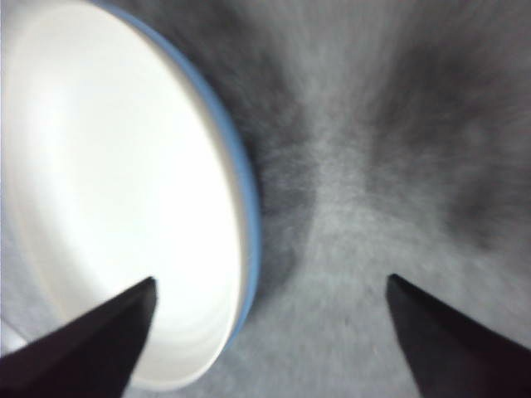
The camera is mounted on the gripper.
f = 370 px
Look at the blue plate near (246, 199): is the white plate near (99, 190) to its left or its right in the photo? Format: JSON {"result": "left"}
Is 8 cm forward too far, in the sense that the gripper's fingertips would go past the blue plate near (246, 199)? Format: JSON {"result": true}
Along the camera's depth axis, is the blue plate near (246, 199) closer or farther than the white plate near (99, 190)? Format: JSON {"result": "closer"}
